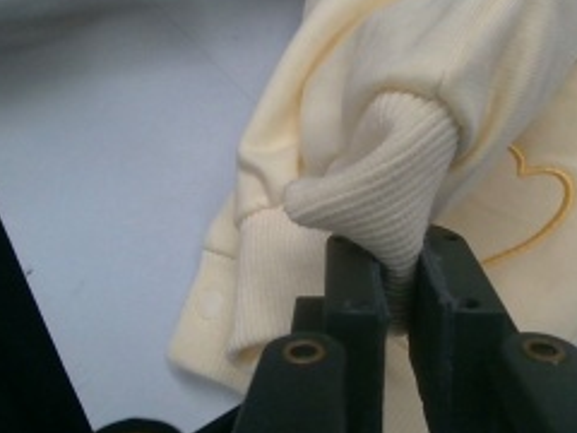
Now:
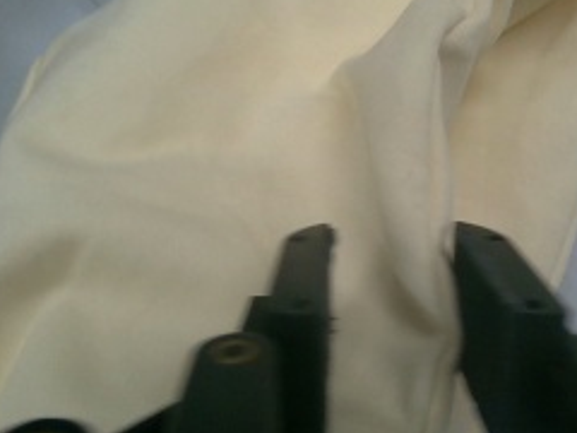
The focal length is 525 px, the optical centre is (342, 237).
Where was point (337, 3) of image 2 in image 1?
out of view
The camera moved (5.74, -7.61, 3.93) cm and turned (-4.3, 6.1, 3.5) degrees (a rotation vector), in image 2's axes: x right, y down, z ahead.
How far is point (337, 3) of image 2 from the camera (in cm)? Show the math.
In image 1: out of view, so can't triangulate
Estimated depth ≈ 17.0 cm
